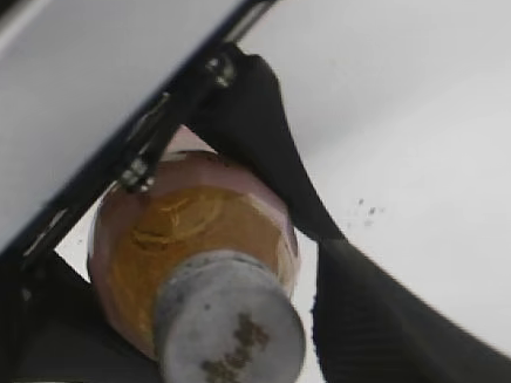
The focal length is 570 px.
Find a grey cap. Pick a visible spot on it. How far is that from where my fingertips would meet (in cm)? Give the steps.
Where the fingertips would meet: at (174, 287), depth ≈ 12.1 cm
Grey cap: at (227, 326), depth ≈ 11.6 cm
Forward = object depth - fingertip depth = 11.6 - 12.1 = -0.5 cm
Right of the fingertips ≈ 1.1 cm
Down from the fingertips ≈ 0.7 cm
Distance = √(forward² + right² + down²) = √((-0.5)² + 1.1² + 0.7²) = 1.4 cm
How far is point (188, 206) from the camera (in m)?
0.155
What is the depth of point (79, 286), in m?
0.171
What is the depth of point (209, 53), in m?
0.163
